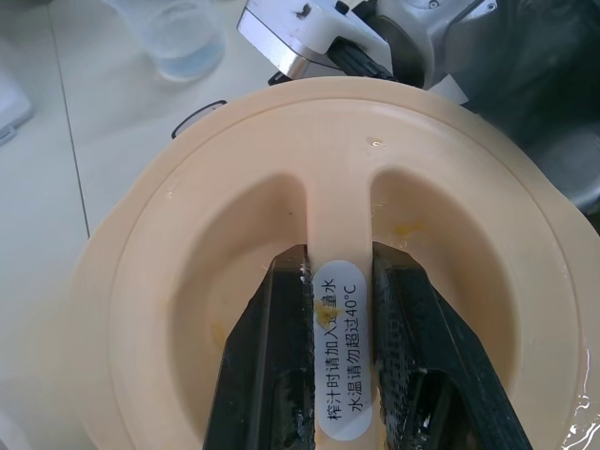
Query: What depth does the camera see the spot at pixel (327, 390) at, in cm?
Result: 8.1 cm
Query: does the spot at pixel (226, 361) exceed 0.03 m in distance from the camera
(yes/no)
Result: Yes
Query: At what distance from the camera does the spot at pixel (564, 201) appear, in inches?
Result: 4.0 in
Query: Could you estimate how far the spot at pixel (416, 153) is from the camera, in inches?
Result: 4.1 in
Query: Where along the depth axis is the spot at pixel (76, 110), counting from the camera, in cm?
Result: 41.7 cm
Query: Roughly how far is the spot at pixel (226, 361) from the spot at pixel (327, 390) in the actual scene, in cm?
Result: 2.8 cm
